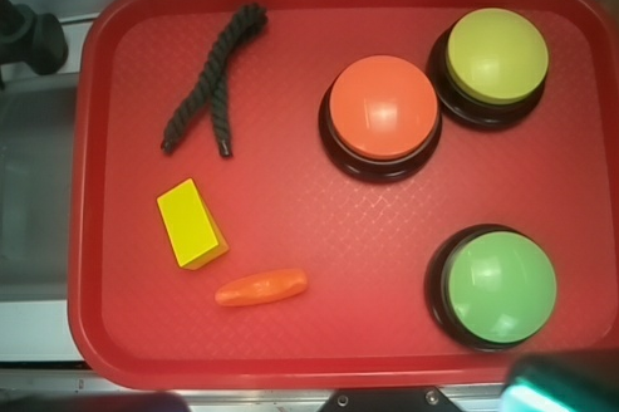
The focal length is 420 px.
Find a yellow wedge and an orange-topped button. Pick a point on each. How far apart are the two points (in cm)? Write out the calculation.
Yellow wedge: at (191, 224), depth: about 27.8 cm
Orange-topped button: at (382, 112), depth: about 26.5 cm
Offset in the image plane: about 14.6 cm
Depth offset = 27.8 - 26.5 = 1.3 cm
Straight-line distance = sqrt(offset in the image plane^2 + depth offset^2) = sqrt(14.6^2 + 1.3^2) = 14.7 cm
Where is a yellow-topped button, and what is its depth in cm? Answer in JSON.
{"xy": [496, 57], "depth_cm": 27.1}
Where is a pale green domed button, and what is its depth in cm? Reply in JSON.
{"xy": [499, 287], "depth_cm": 25.3}
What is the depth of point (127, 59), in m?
0.302
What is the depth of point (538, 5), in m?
0.310
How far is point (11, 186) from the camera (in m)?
0.312
